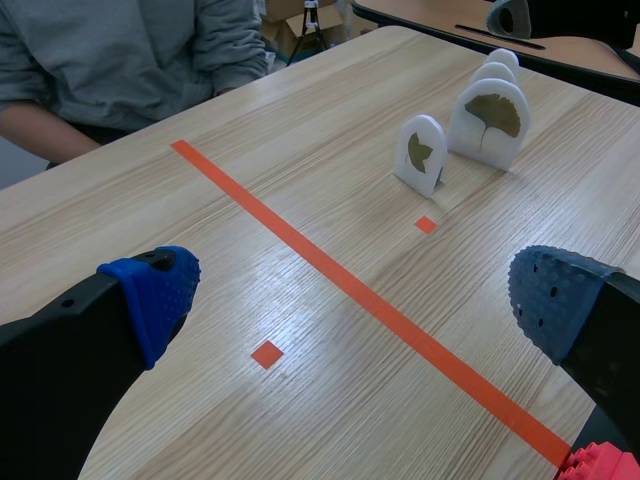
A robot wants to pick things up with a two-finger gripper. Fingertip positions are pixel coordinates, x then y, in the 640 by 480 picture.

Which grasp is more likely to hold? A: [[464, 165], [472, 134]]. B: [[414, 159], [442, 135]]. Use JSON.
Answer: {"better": "B", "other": "misses"}

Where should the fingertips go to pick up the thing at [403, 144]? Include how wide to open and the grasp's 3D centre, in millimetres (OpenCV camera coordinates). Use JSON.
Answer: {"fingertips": [[394, 128], [454, 158]], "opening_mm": 78, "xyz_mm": [108, -114, 424]}

